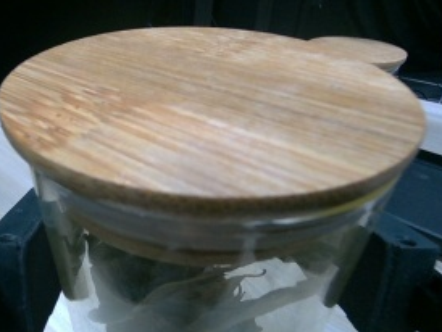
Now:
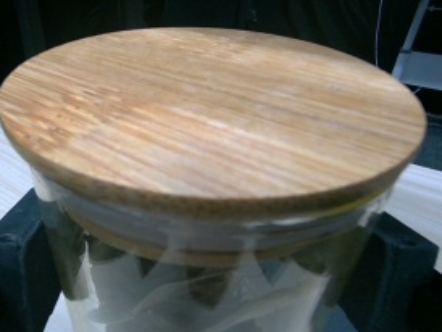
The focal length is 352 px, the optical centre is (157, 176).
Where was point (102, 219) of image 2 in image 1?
on the gripper
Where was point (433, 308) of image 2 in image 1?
on the gripper
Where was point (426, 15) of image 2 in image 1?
out of view
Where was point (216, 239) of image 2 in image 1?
on the gripper
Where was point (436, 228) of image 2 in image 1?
out of view
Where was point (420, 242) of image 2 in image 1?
on the gripper
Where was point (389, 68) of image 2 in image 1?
out of view
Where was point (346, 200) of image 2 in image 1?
on the gripper
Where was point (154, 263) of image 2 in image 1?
on the gripper
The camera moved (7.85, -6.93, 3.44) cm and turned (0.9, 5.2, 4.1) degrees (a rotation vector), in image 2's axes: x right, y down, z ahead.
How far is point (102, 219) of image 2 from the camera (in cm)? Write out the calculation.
Same point in image 1: it moves with the camera, so can't triangulate
Estimated depth ≈ 4.8 cm
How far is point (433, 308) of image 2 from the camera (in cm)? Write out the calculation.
Same point in image 1: it moves with the camera, so can't triangulate
Estimated depth ≈ 6.5 cm
